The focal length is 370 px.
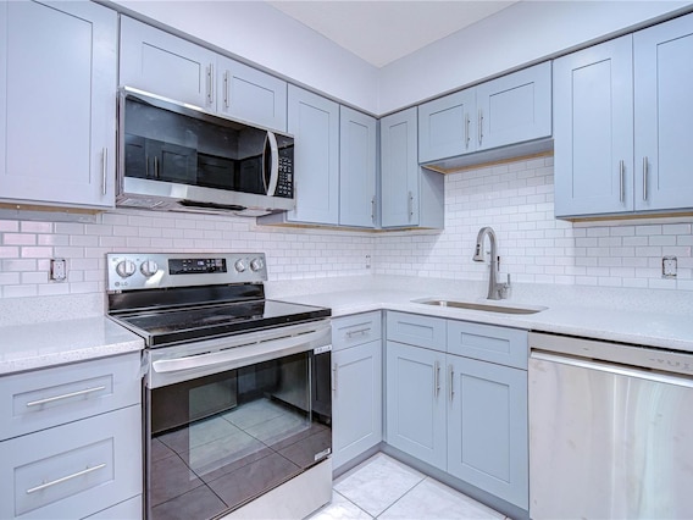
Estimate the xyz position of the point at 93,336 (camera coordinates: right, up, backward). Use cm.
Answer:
(-89, -27, -132)

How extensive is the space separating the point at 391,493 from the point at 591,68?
7.81 feet

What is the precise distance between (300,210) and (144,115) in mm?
917

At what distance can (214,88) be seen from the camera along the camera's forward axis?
185 cm

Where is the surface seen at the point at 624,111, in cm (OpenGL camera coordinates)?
(130, 69, -166)

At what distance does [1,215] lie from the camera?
1.53 meters

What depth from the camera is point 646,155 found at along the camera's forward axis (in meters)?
1.60

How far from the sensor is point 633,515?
4.31ft

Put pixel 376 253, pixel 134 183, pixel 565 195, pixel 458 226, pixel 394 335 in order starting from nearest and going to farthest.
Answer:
pixel 134 183
pixel 565 195
pixel 394 335
pixel 458 226
pixel 376 253

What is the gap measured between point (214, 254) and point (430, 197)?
1489 millimetres

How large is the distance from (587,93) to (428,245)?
137 centimetres

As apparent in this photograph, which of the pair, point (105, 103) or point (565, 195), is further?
point (565, 195)

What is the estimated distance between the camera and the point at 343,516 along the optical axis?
176cm

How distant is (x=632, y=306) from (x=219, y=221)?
2312 millimetres

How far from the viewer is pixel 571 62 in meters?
1.81

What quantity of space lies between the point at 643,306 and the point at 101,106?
8.75 ft

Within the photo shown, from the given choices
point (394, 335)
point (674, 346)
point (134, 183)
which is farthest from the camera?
point (394, 335)

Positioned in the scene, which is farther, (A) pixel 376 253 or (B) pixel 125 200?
(A) pixel 376 253

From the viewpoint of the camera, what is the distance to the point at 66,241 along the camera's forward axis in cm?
167

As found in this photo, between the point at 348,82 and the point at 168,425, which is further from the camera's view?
the point at 348,82

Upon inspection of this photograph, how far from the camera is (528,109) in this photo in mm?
1957

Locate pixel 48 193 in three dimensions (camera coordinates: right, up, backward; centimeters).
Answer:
(-111, 25, -140)

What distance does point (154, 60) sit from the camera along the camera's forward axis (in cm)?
166
